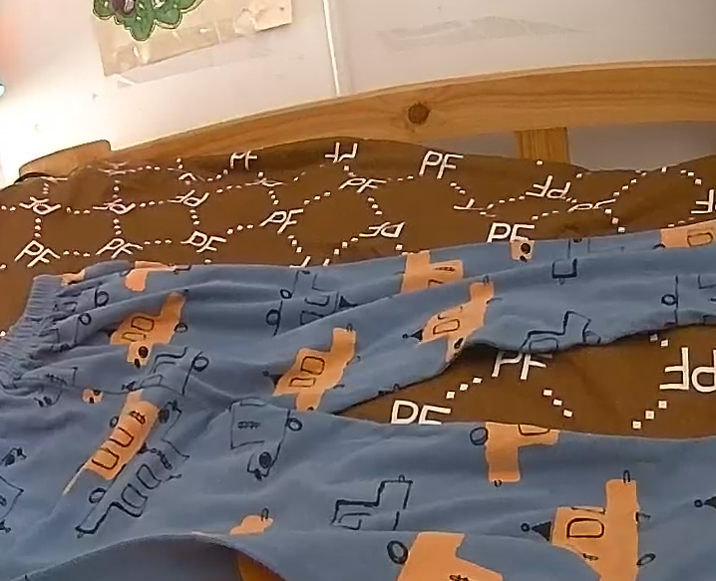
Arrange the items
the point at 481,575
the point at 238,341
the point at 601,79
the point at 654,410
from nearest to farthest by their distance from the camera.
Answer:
the point at 481,575
the point at 654,410
the point at 238,341
the point at 601,79

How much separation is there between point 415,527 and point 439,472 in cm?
2.8

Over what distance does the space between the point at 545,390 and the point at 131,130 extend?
16.67 inches

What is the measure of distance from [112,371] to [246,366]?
0.057 m

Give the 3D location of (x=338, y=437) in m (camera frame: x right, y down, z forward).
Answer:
(-0.007, 0.049, 0.248)

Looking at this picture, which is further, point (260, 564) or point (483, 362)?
point (483, 362)

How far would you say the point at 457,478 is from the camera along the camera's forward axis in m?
0.220

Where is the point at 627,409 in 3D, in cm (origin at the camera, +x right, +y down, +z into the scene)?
(8.7, 3.7, 22.7)

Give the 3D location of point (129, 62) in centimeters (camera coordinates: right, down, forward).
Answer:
(-17.9, -18.0, 54.0)

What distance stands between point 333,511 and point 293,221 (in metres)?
0.218

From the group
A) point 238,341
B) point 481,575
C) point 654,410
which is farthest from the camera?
point 238,341

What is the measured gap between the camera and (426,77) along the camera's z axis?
46.6 cm

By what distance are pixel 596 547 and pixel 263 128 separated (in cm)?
35.9

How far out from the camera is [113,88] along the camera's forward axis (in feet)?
1.809

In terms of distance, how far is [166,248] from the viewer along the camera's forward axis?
1.251 feet

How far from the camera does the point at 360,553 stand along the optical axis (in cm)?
17.4

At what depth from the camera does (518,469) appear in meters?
0.216

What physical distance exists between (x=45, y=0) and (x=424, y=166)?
1.235 ft

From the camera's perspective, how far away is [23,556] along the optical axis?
0.212m

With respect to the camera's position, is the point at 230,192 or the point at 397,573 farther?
the point at 230,192

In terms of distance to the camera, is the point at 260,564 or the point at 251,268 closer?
the point at 260,564

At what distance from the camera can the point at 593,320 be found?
0.257 m

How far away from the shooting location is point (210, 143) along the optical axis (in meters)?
0.482
